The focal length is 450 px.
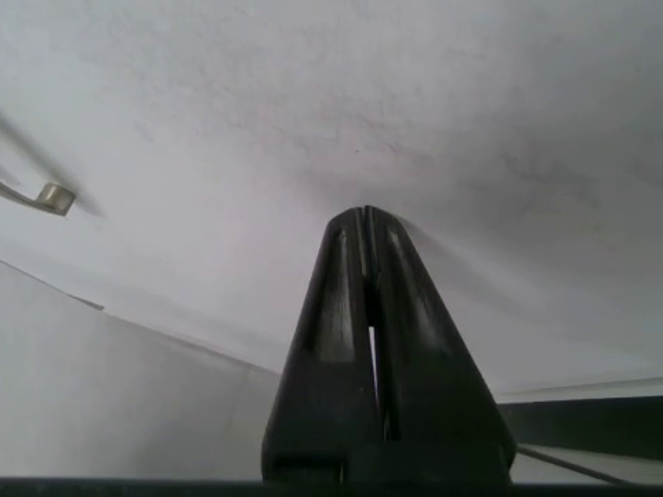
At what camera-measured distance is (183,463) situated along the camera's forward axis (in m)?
0.854

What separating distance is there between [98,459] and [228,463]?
0.248m

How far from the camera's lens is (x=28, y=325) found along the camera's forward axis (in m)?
0.918

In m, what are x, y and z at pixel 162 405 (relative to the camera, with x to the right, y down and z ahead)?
(-0.332, 0.309, 0.883)

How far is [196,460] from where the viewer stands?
0.855m

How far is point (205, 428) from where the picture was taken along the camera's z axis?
872 mm

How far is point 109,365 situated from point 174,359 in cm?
13.0

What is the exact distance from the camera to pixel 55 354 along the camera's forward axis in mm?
905

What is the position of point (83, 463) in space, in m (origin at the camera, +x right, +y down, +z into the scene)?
(-0.472, 0.409, 0.850)

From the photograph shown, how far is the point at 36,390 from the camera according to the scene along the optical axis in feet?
2.906

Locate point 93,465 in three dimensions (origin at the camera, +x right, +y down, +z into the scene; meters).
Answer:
(-0.448, 0.410, 0.841)

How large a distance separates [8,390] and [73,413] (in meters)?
0.141

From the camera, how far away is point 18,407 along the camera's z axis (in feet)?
2.871

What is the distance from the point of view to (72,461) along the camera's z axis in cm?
85.1

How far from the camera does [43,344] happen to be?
2.984ft

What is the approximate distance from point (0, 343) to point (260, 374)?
53.4 cm
